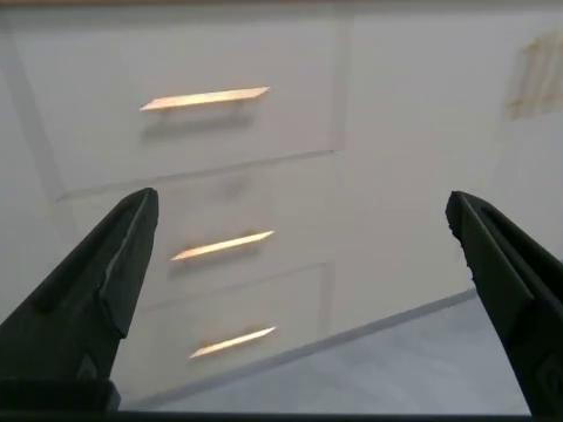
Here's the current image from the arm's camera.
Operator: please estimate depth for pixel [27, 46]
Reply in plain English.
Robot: The distance from the camera to pixel [27, 46] is 39.0 centimeters.
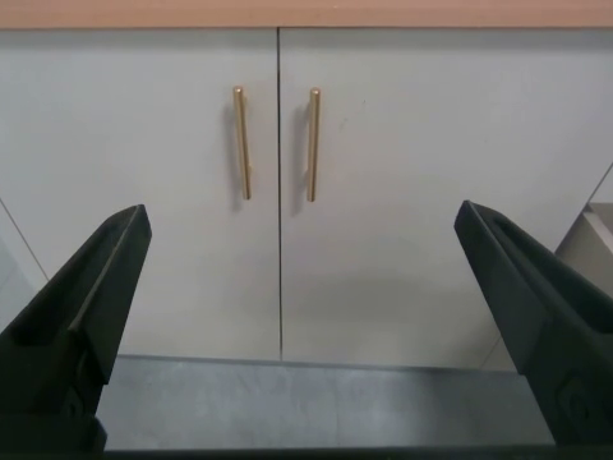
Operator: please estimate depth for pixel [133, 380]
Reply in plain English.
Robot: The distance from the camera to pixel [133, 380] is 86.7 centimeters.
